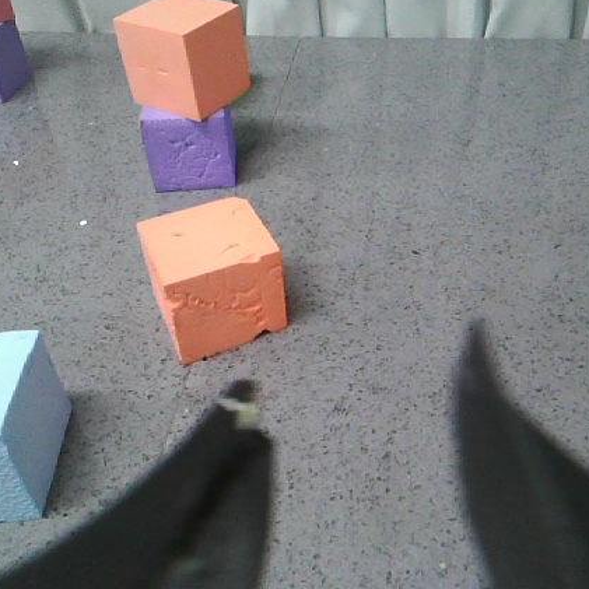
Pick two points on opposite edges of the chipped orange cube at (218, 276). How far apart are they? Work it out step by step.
Actual size ≈ 8.1 cm
Opposite edges: (199, 206), (238, 345)
Size in the image = √((238 - 199)² + (345 - 206)²) = 144 px
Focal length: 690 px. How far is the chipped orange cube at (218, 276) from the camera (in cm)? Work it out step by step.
Distance from the camera = focal length · actual size / size in the image = 690 · 8.1 / 144 = 38.8 cm
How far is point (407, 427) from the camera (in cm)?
34.6
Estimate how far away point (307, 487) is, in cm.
32.0
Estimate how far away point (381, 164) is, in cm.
53.8
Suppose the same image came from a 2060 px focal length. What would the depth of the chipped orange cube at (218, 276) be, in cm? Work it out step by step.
Distance from the camera = focal length · actual size / size in the image = 2060 · 8.1 / 144 = 115.9 cm
